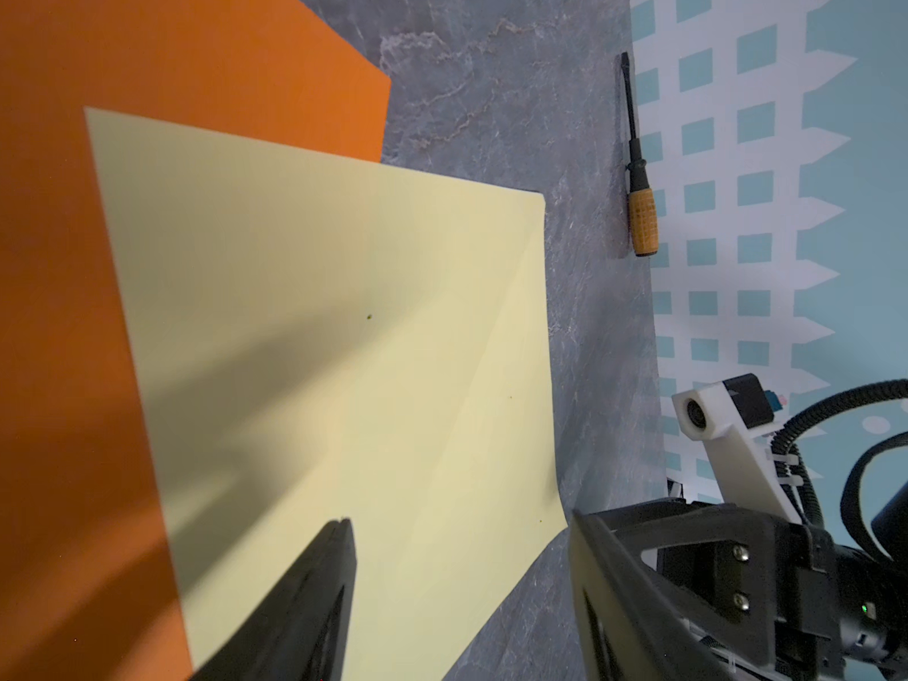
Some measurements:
[request] alignment move for the screwdriver @ [641, 215] (cm)?
[reply] 16.5 centimeters to the right; 1.7 centimeters up
[request] Ignoring left-right and up-down, how far ahead of the fingers along the approach axis is the screwdriver @ [641, 215] (cm)?
[reply] ~28.6 centimeters
